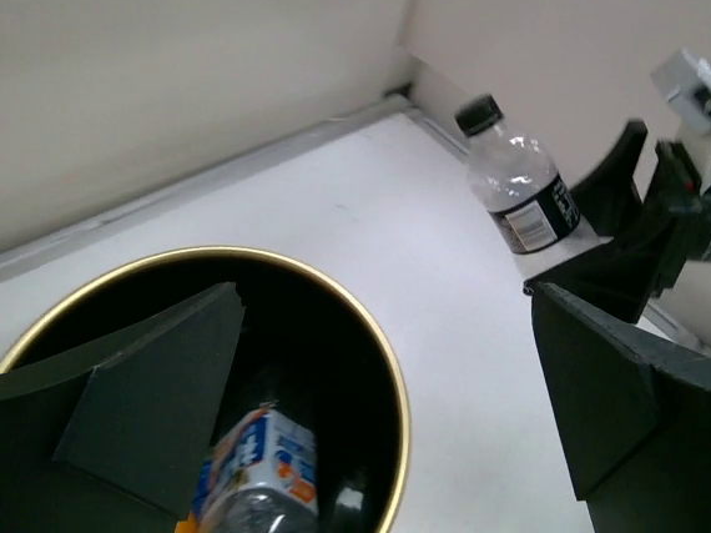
- the held bottle at column 518, row 190 - width: 5.5 cm
- the held bottle at column 518, row 190 estimated length: 12.6 cm
- the held bottle at column 518, row 190 depth: 32.8 cm
- depth of the white-blue labelled bottle at column 256, row 464: 31.2 cm
- line length the held bottle at column 518, row 190 to the white-blue labelled bottle at column 256, row 464: 24.8 cm
